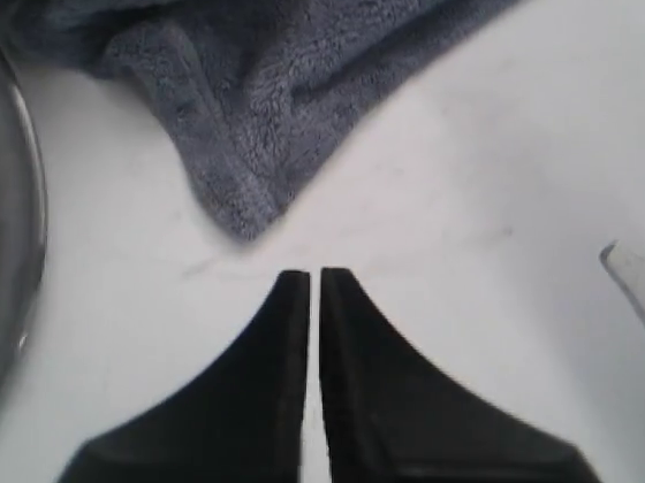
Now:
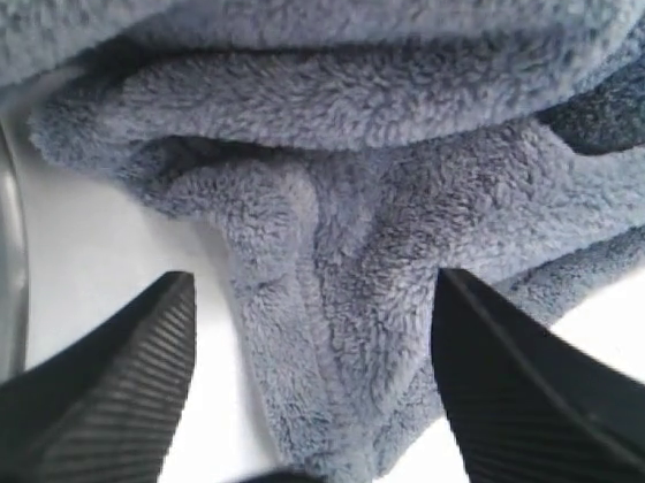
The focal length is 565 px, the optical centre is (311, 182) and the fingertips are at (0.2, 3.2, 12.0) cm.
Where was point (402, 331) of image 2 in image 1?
[265, 112]
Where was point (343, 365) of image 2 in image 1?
[237, 143]
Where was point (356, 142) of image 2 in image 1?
out of view
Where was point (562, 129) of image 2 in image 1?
out of view
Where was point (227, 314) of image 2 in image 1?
[166, 136]
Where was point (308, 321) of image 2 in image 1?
[216, 128]
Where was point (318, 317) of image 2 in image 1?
[222, 124]
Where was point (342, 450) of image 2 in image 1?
[247, 192]
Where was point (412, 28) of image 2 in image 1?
out of view
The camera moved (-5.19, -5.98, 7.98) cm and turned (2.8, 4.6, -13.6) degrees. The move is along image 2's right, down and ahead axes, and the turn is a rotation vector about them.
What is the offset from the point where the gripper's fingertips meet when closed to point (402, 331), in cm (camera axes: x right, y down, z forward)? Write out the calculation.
Same point in image 1: (265, 112)
Lens distortion: small
With the camera's turn undone = (265, 112) rotated by (-2.8, -4.6, 13.6) degrees = (234, 125)
Disparity in y = 125 - 331 = -206 px
Pixels from centre = 125 - 182 = -57 px
Depth = (focal length * move down - pixels from centre * move ahead) / disparity = (565 * (-5.98) - (-57) * 7.98) / (-206) = (-3378.7 - (-454.86)) / (-206) = -2923.84 / (-206) = 14.2 cm
Right of the camera = (x - centre x) * depth / focal length = (402 - 311) * 14.2 / 565 = 2.3 cm
Down from the camera = (y - centre y) * depth / focal length = (331 - 182) * 14.2 / 565 = 3.7 cm
From the fingertips = (right, down, depth) - fingertips = (2.3, 3.7, 14.2) - (0.2, 3.2, 12.0) = (2.1, 0.5, 2.2) cm
Between the fingers? no
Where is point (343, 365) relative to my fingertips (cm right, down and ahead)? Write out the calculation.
Same point in image 1: (237, 143)
Lens distortion: small
With the camera's turn undone = (237, 143) rotated by (-2.8, -4.6, 13.6) degrees = (199, 148)
Disparity in y = 148 - 365 = -217 px
Pixels from centre = 148 - 182 = -34 px
Depth = (focal length * move down - pixels from centre * move ahead) / disparity = (565 * (-5.98) - (-34) * 7.98) / (-217) = (-3378.7 - (-271.32)) / (-217) = -3107.38 / (-217) = 14.3 cm
Right of the camera = (x - centre x) * depth / focal length = (343 - 311) * 14.3 / 565 = 0.8 cm
Down from the camera = (y - centre y) * depth / focal length = (365 - 182) * 14.3 / 565 = 4.6 cm
From the fingertips = (right, down, depth) - fingertips = (0.8, 4.6, 14.3) - (0.2, 3.2, 12.0) = (0.6, 1.4, 2.3) cm
Between the fingers? no
